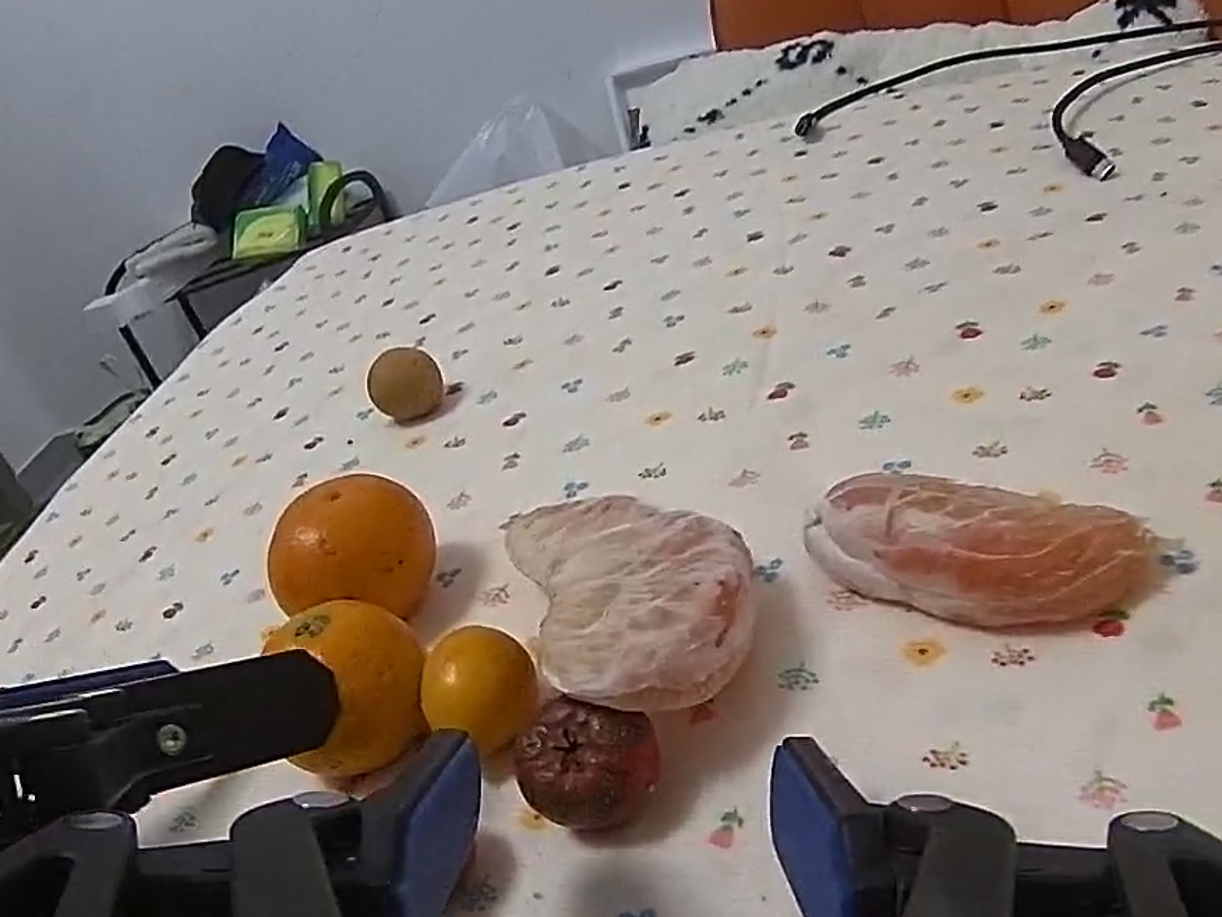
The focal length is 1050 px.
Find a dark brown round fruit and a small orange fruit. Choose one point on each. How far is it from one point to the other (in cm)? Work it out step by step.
Dark brown round fruit: pixel (589, 765), depth ≈ 17.8 cm
Small orange fruit: pixel (349, 538), depth ≈ 24.3 cm
Difference across the image ≈ 7.0 cm
Depth difference = 24.3 - 17.8 = 6.5 cm
Total distance = sqrt(difference across the image^2 + depth difference^2) = sqrt(7.0^2 + 6.5^2) = 9.6 cm
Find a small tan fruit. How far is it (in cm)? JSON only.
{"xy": [402, 381], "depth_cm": 34.6}
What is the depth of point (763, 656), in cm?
20.9
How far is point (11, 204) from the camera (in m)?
2.151
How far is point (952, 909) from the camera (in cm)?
7.6
